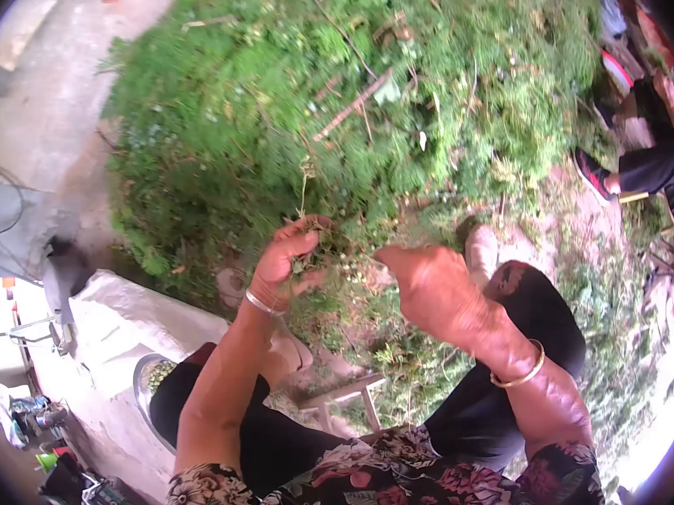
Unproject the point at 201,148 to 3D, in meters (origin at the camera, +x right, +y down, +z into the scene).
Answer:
(-0.311, -0.238, 0.502)

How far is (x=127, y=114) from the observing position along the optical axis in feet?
1.637

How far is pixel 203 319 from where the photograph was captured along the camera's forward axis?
25.82 inches

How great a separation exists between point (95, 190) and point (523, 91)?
1.572 meters

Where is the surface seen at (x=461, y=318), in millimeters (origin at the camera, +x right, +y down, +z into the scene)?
(100, 54, 188)

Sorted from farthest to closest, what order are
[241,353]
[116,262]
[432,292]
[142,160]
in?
[116,262] > [142,160] > [241,353] > [432,292]

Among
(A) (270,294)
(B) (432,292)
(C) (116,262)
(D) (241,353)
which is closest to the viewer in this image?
(B) (432,292)

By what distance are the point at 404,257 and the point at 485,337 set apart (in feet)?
0.327

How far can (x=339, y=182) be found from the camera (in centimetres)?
58.0

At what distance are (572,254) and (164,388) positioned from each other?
104.8 centimetres

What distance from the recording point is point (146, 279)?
0.764 m

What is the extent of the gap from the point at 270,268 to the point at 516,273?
1.348 ft

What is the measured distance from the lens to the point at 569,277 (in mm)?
555

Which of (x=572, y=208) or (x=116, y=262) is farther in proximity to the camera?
(x=116, y=262)

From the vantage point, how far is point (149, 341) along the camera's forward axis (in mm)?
548

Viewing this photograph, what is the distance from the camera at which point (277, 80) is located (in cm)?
44.2

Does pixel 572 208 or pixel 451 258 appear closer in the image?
pixel 451 258

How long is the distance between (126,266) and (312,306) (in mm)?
787

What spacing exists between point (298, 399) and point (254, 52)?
2.982 ft

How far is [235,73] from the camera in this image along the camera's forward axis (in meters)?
0.423

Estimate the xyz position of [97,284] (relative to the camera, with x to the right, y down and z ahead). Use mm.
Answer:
(-789, 118, 578)

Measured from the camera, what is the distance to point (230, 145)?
1.642ft

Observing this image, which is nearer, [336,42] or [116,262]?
[336,42]
